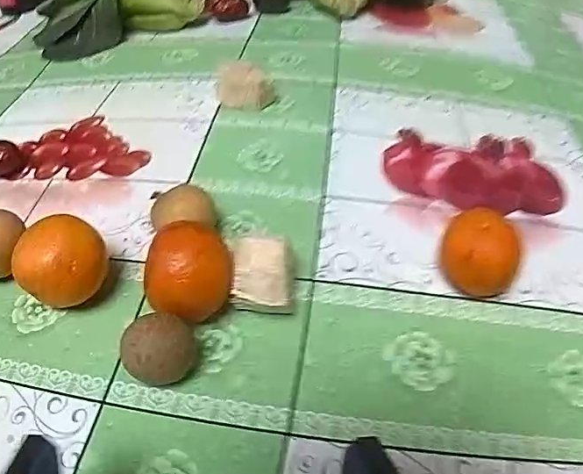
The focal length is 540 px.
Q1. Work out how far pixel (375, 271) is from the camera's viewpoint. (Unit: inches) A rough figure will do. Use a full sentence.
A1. Pixel (375, 271) has a depth from the camera of 8 in.

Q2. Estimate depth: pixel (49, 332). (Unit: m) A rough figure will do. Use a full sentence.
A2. Pixel (49, 332) appears at a camera distance of 0.17 m.

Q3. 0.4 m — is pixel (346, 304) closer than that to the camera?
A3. yes

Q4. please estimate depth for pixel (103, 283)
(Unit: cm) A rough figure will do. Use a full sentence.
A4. Looking through the camera, pixel (103, 283) is about 19 cm away.

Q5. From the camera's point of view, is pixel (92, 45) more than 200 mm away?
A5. yes

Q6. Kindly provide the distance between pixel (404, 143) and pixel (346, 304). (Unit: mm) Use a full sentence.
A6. Pixel (404, 143) and pixel (346, 304) are 103 mm apart.

